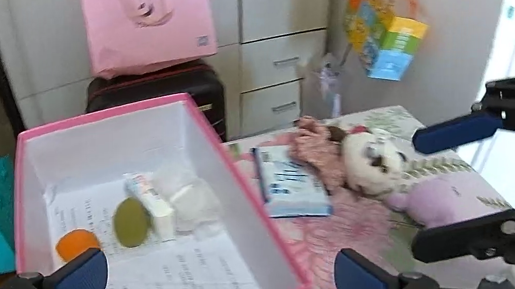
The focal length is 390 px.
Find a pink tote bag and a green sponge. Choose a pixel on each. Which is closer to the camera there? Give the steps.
Pink tote bag: at (148, 18), depth ≈ 89.8 cm
Green sponge: at (130, 223), depth ≈ 40.4 cm
Comparison: 40.4 < 89.8
Closer to the camera: green sponge
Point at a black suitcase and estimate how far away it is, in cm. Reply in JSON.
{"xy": [193, 78], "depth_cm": 98.0}
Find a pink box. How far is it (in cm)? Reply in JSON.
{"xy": [73, 164], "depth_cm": 45.3}
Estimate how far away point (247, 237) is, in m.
0.36
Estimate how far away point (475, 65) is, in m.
0.73
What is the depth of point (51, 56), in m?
0.97
